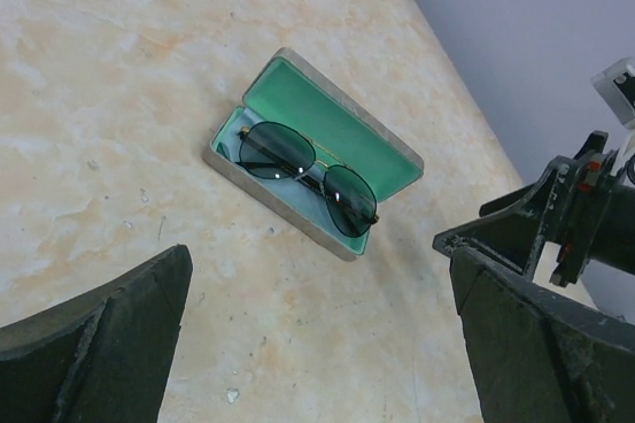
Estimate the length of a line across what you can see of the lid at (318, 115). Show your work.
True size: about 15.8 cm
Edge pixels: (262, 72), (408, 184)
Size in the image = sqrt((408 - 262)^2 + (184 - 72)^2) = 184 px
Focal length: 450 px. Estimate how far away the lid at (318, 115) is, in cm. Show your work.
Distance from the camera = focal length * true size / size in the image = 450 * 15.8 / 184 = 38.6 cm
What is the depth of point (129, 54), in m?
0.360
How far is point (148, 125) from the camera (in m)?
0.339
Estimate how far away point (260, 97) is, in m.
0.379
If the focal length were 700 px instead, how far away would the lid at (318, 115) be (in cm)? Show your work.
Distance from the camera = focal length * true size / size in the image = 700 * 15.8 / 184 = 60.1 cm
